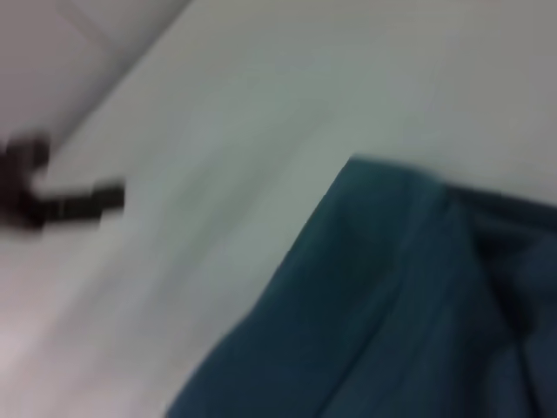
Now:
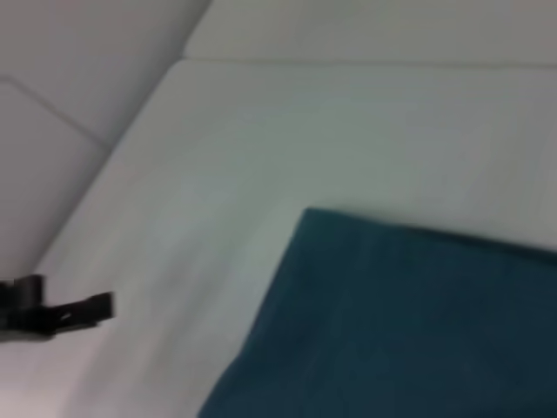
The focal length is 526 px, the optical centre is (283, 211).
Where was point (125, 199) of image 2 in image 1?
[150, 121]
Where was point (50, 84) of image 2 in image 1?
out of view
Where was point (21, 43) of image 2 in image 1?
out of view
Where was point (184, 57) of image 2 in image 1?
out of view
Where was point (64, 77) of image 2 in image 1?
out of view
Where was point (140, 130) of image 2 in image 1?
[174, 45]
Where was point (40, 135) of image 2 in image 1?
[61, 36]
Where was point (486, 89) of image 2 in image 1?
out of view
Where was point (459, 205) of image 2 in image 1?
out of view
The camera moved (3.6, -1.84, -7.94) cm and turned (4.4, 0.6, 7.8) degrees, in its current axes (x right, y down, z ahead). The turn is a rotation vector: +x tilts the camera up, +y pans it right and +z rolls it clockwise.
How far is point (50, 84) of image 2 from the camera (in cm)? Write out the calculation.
Match in image 1: out of view, so can't triangulate
Depth by eye: about 71.2 cm
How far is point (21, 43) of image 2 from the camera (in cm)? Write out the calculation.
Match in image 1: out of view, so can't triangulate
Depth by eye: about 67.7 cm
